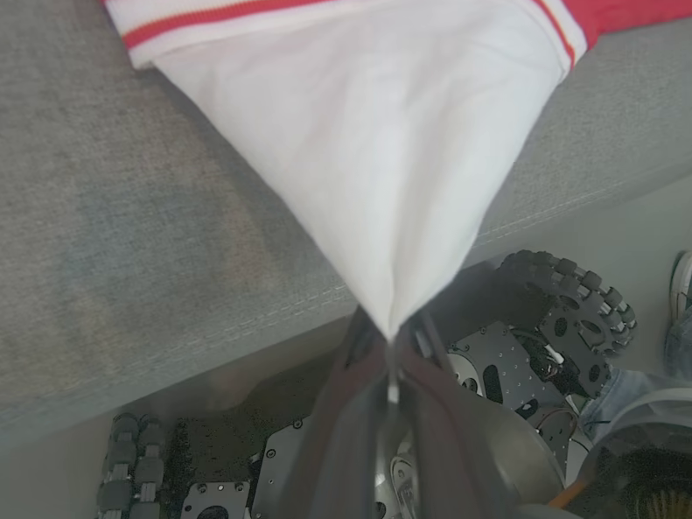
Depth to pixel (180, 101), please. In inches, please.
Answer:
around 5in
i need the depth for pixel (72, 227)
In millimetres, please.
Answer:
around 130mm
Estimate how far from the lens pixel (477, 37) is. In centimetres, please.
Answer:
around 12cm
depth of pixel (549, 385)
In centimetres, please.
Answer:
around 67cm
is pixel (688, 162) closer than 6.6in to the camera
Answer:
no
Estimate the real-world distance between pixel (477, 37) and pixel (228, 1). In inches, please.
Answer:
around 3in
